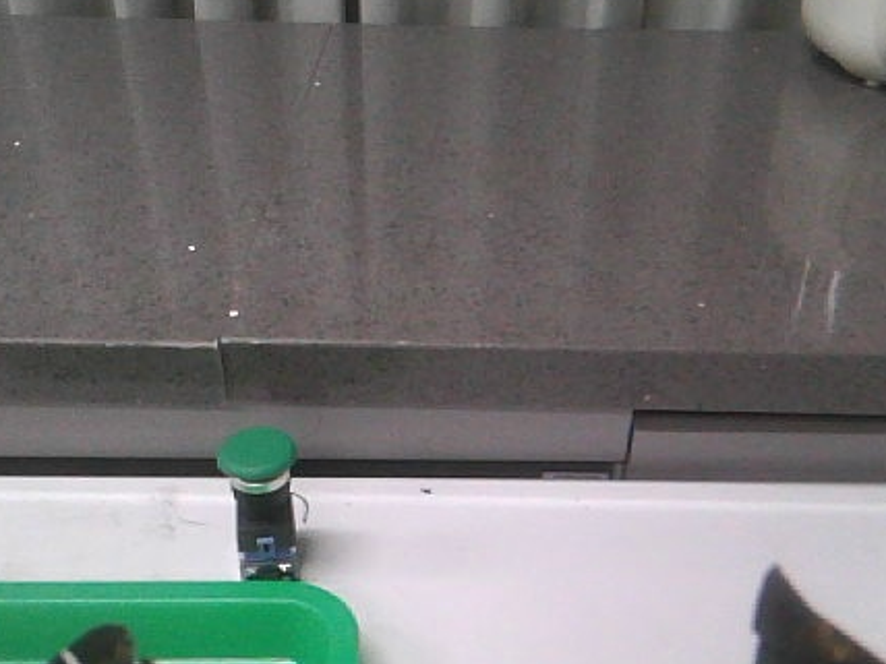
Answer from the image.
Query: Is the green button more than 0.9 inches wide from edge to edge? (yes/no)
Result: yes
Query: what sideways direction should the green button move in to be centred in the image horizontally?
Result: right
